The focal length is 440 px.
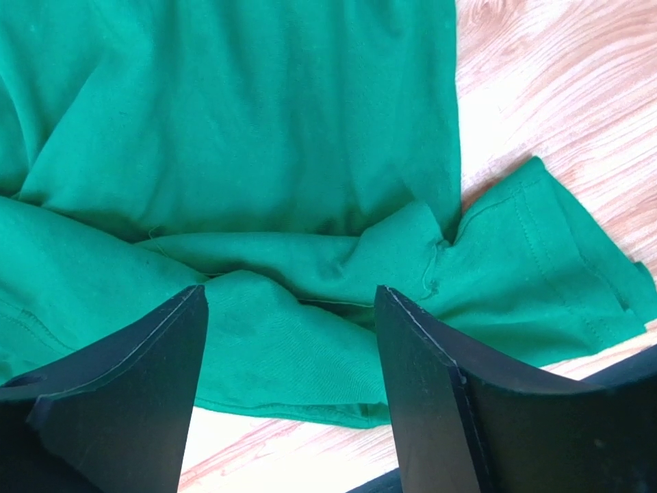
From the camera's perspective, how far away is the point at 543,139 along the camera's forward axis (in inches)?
9.14

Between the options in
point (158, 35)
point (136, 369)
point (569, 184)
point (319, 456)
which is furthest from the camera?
point (319, 456)

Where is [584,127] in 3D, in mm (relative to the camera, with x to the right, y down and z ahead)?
(127, -59, 230)

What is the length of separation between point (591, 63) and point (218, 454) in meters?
0.309

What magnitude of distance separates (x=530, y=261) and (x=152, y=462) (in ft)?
0.688

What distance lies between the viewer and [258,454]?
11.23 inches

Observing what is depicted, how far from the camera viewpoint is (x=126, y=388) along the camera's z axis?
0.076m

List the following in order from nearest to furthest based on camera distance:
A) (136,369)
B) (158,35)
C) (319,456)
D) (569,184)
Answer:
(136,369)
(158,35)
(569,184)
(319,456)

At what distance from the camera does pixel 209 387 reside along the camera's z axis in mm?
251

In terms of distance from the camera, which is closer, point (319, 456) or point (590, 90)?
point (590, 90)

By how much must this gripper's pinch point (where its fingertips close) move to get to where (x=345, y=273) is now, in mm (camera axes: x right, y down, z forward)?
(22, -2, 84)

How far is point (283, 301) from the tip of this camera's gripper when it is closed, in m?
0.085

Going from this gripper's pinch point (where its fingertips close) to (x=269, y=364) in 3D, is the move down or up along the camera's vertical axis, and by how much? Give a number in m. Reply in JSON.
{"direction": "down", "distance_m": 0.049}

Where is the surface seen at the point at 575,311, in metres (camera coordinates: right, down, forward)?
(0.129, 0.034, 0.242)

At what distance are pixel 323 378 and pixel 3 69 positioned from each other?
238 millimetres

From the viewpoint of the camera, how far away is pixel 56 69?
0.220m

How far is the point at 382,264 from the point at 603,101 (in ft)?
0.440

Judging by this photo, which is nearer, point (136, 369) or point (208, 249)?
point (136, 369)

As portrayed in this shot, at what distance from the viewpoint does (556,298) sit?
0.243 metres

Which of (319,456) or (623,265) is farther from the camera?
(319,456)

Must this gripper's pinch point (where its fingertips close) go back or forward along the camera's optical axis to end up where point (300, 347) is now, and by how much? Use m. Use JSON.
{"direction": "forward", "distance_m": 0.090}

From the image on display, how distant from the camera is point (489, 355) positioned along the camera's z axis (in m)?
0.088

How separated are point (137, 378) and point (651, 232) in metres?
0.264

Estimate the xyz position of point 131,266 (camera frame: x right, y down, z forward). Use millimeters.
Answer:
(-109, 11, 235)

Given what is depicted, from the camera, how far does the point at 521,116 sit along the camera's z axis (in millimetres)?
229

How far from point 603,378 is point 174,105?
287 millimetres

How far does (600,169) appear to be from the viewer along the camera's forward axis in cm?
23.6
